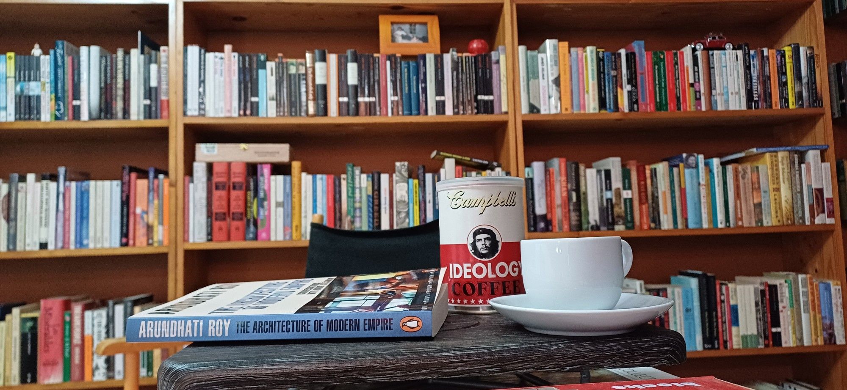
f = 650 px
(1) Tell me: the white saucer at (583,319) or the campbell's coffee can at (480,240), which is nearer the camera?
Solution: The white saucer is closer to the camera.
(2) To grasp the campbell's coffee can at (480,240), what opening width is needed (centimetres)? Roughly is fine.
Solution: Roughly 7 cm.
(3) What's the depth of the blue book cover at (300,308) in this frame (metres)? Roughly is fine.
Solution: It's 0.45 m away.
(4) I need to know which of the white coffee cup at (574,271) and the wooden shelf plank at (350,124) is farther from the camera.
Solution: It would be the wooden shelf plank.
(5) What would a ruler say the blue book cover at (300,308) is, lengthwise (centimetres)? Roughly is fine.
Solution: I make the blue book cover at (300,308) about 22 cm.
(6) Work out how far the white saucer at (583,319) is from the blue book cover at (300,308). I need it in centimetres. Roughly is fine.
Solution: About 19 cm apart.
